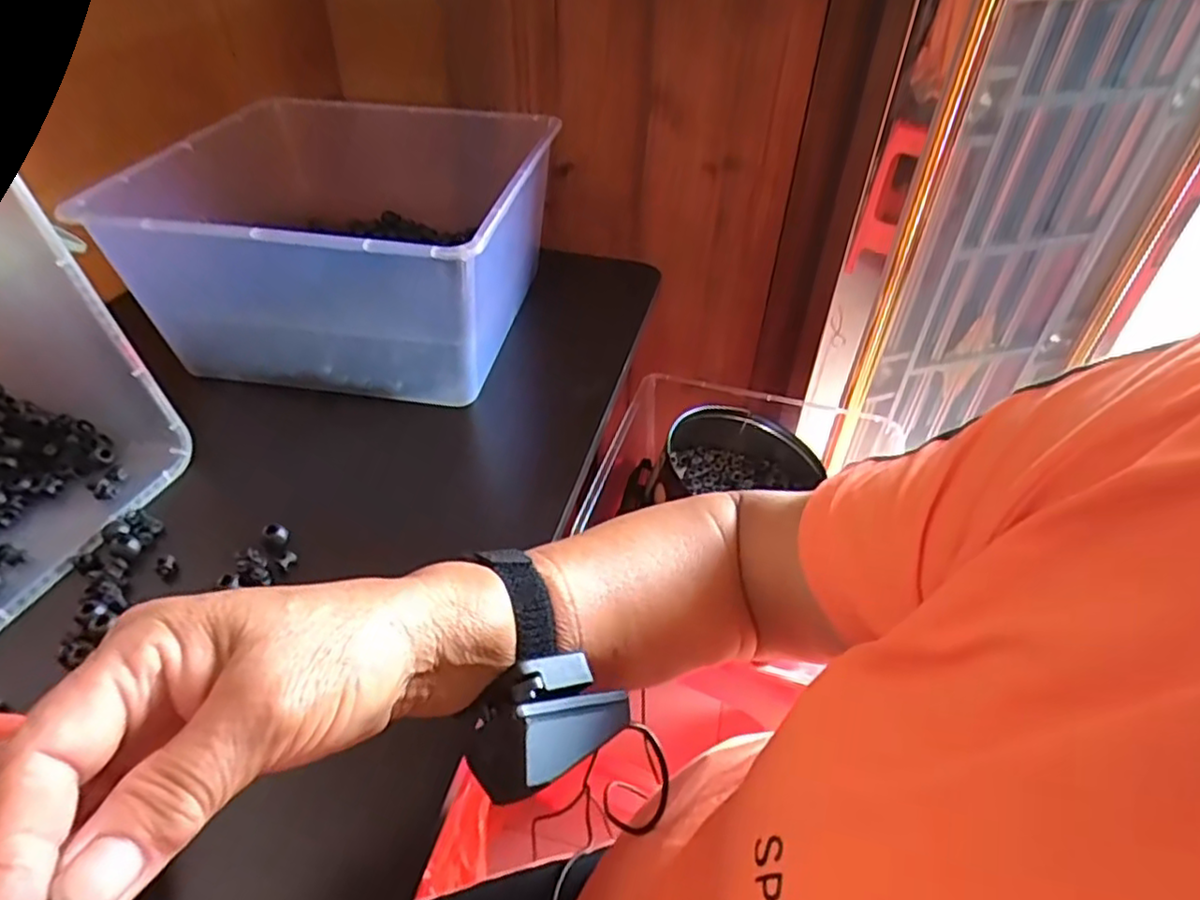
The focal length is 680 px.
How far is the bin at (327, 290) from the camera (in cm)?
59.4
